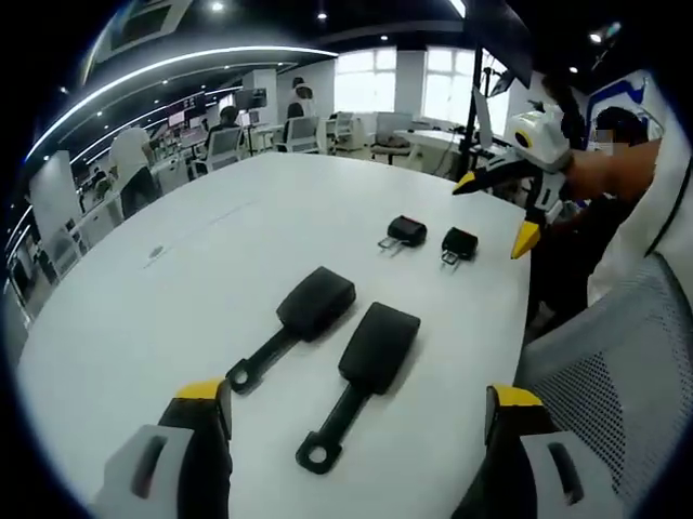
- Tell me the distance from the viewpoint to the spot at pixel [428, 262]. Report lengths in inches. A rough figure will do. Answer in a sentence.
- That's 12 inches.
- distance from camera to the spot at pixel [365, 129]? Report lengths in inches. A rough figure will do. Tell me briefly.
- Close to 157 inches.
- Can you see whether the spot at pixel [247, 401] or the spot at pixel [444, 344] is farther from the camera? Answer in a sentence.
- The spot at pixel [444, 344] is further.
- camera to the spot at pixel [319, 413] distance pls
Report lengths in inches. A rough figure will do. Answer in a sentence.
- Its depth is about 6 inches.
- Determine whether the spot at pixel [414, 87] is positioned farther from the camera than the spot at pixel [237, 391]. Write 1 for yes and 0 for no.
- 1
